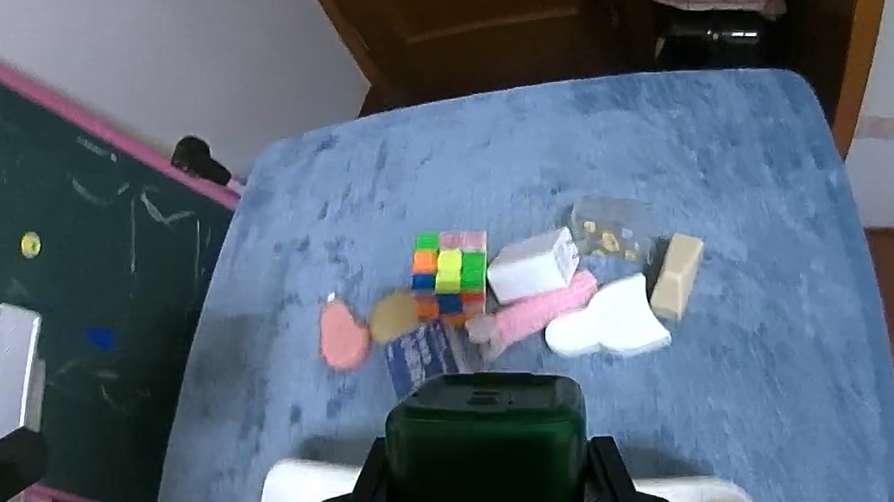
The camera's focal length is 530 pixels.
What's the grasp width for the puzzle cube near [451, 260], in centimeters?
5.2 cm.
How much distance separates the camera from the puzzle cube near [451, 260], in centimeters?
38.0 cm.
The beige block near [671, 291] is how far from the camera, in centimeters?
34.2 cm.
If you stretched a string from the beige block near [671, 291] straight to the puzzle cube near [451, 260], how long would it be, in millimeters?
155 mm.
